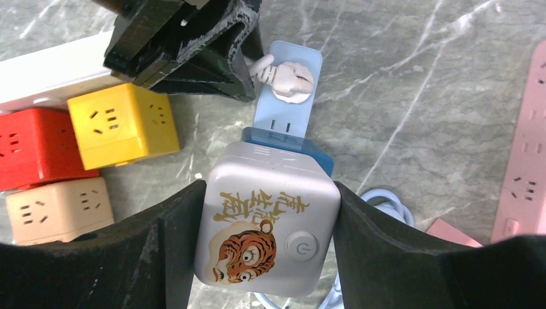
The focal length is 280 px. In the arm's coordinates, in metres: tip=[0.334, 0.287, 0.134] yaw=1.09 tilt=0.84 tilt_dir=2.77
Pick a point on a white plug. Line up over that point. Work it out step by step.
White plug: at (289, 77)
Spot straight below the gripper: (267, 188)
Gap right in the image ~ 0.007 m
Gap up in the image ~ 0.071 m
Image right, in the arm's axes = (cos(yaw), sin(yaw)) = (cos(1.09), sin(1.09)) = (0.462, 0.887)
Image up, in the arm's axes = (-sin(yaw), cos(yaw)) = (-0.887, 0.462)
Move = gap right * image right + gap up * image up = 0.007 * (0.462, 0.887) + 0.071 * (-0.887, 0.462) = (-0.060, 0.039) m
Target = tip + move = (0.334, 0.287) + (-0.060, 0.039) = (0.274, 0.326) m
Distance to move = sqrt((-0.060)**2 + 0.039**2) = 0.072 m
Lined up to begin with (within 0.02 m)? 0.072 >= 0.02, so no
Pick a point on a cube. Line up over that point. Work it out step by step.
Cube: at (122, 115)
Spot straight below the gripper: (267, 188)
Gap right in the image ~ -0.123 m
Gap up in the image ~ 0.045 m
Image right, in the arm's axes = (cos(yaw), sin(yaw)) = (cos(1.09), sin(1.09)) = (0.462, 0.887)
Image up, in the arm's axes = (-sin(yaw), cos(yaw)) = (-0.887, 0.462)
Move = gap right * image right + gap up * image up = -0.123 * (0.462, 0.887) + 0.045 * (-0.887, 0.462) = (-0.097, -0.088) m
Target = tip + move = (0.334, 0.287) + (-0.097, -0.088) = (0.237, 0.199) m
Distance to move = sqrt((-0.097)**2 + (-0.088)**2) = 0.131 m
Lined up to begin with (within 0.02 m)? 0.131 >= 0.02, so no
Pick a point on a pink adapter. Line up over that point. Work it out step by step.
Pink adapter: at (520, 219)
Spot straight below the gripper: (267, 188)
Gap right in the image ~ 0.197 m
Gap up in the image ~ -0.039 m
Image right, in the arm's axes = (cos(yaw), sin(yaw)) = (cos(1.09), sin(1.09)) = (0.462, 0.887)
Image up, in the arm's axes = (-sin(yaw), cos(yaw)) = (-0.887, 0.462)
Move = gap right * image right + gap up * image up = 0.197 * (0.462, 0.887) + (-0.039) * (-0.887, 0.462) = (0.126, 0.157) m
Target = tip + move = (0.334, 0.287) + (0.126, 0.157) = (0.460, 0.444) m
Distance to move = sqrt(0.126**2 + 0.157**2) = 0.201 m
Lined up to begin with (within 0.02 m)? 0.201 >= 0.02, so no
